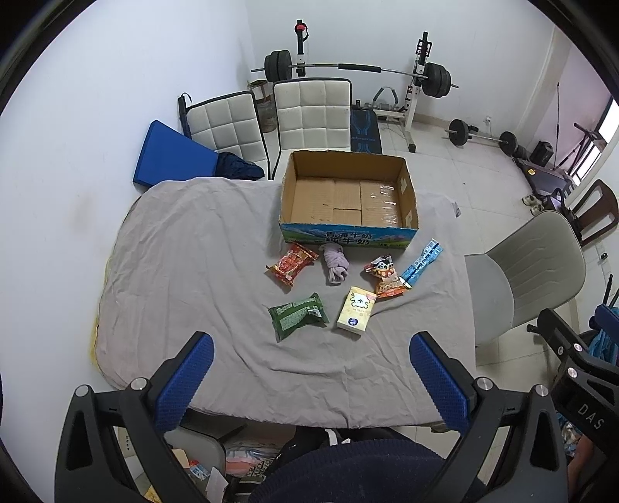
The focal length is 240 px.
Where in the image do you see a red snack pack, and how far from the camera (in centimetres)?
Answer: [292, 263], 57 centimetres
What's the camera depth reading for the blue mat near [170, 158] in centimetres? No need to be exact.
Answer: 81 centimetres.
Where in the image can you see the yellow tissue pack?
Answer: [356, 313]
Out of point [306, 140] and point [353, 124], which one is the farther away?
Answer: Point [353, 124].
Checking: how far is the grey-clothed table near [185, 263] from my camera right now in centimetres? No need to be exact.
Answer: 60 centimetres.
